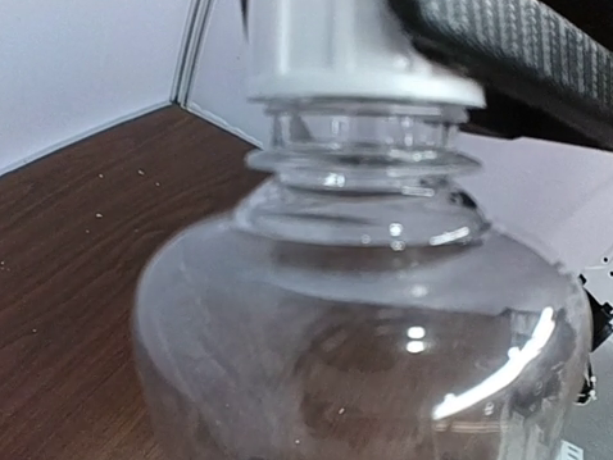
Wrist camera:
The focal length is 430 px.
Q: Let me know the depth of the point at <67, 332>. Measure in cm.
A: The camera is 36.0 cm from the point at <67, 332>.
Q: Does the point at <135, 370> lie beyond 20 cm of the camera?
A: Yes
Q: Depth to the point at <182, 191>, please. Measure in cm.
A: Around 58.2 cm.
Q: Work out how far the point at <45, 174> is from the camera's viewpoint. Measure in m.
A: Approximately 0.519 m.
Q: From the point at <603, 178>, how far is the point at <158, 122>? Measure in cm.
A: Looks like 74.9 cm.
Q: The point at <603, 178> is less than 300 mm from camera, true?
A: No
